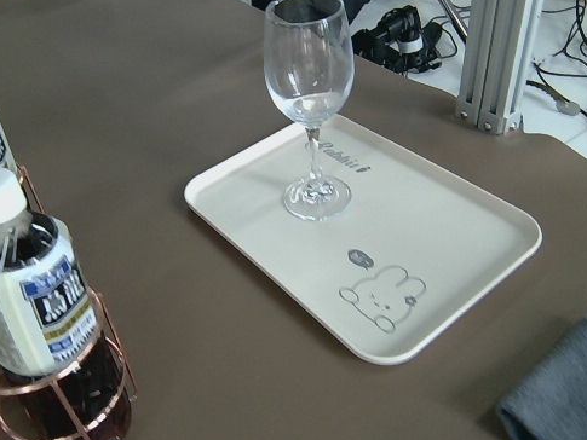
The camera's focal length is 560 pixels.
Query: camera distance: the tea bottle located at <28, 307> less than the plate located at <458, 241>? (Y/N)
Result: Y.
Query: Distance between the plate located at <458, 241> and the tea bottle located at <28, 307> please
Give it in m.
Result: Roughly 0.376m.
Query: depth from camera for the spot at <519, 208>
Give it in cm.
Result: Looks like 55.1cm.
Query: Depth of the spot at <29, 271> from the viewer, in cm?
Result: Roughly 28.5cm.
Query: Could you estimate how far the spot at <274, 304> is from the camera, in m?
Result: About 0.489m.
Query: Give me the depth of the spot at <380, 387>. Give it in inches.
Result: About 16.6in from the camera.
